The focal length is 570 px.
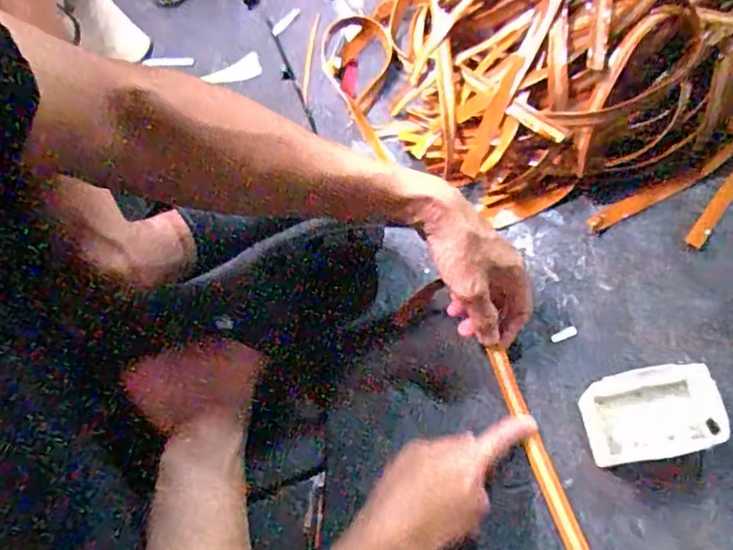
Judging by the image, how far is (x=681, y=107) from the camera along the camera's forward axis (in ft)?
1.65

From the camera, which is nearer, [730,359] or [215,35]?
[730,359]

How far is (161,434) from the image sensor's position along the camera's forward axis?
465 millimetres

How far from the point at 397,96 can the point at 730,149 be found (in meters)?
0.35

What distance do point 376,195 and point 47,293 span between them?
23.6 cm

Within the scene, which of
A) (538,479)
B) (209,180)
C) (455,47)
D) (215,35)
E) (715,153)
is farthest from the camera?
(215,35)

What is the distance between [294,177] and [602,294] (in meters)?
0.31

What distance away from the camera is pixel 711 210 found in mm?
522

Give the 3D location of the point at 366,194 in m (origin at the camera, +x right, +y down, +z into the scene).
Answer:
(0.001, -0.059, 0.420)

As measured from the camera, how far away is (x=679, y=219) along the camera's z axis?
52.4 centimetres

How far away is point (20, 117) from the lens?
1.137 ft

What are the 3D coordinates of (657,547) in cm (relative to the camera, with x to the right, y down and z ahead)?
(23.3, 21.8, 43.2)

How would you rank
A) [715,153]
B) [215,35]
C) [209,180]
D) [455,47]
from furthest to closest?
[215,35]
[455,47]
[715,153]
[209,180]

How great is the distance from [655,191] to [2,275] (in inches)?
21.29

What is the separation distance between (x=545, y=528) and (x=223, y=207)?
35.6 cm

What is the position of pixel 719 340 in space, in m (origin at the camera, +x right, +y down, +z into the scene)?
(0.317, 0.058, 0.483)

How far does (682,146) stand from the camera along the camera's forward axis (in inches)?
20.51

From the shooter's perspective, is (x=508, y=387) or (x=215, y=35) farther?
(x=215, y=35)

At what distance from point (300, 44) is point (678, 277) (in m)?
0.50

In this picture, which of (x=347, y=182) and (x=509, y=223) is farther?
(x=509, y=223)

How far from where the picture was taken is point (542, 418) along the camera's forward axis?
1.606ft

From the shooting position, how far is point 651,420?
450mm

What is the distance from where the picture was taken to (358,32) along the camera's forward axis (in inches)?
27.08
